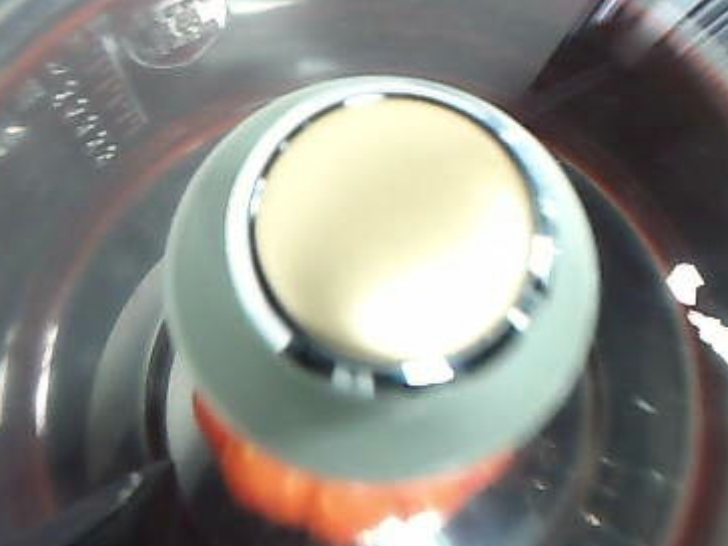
Along the line the hand is pointing, how far ahead of the fingertips does the knob lie?
=> Approximately 0.010 meters.
how far left or right do the fingers have to go to be in line with the knob
=> 0.013 meters left.
